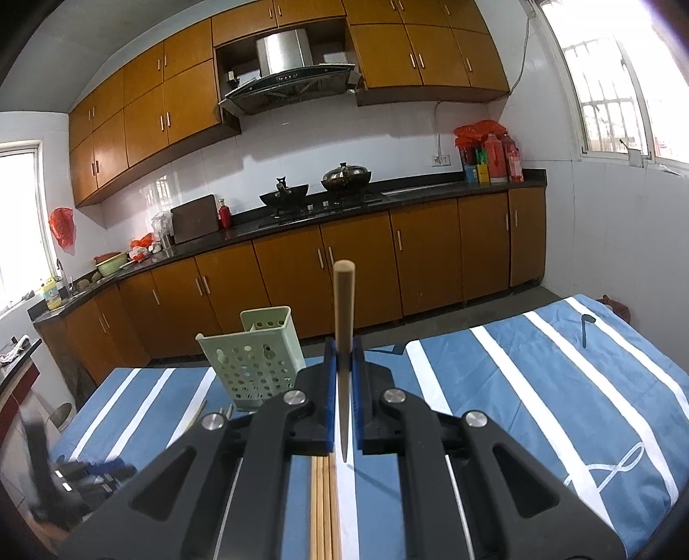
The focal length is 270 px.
The estimated depth of the holder near column 254, row 353 from the camera is 1.1 feet.
Checking the spot at pixel column 205, row 212 against the spot at pixel column 317, row 72, the farther from the camera turns out to be the spot at pixel column 205, row 212.
Comparing how far the spot at pixel column 456, row 379 and the spot at pixel column 293, row 64 are from the camera, the farther is the spot at pixel column 293, row 64.
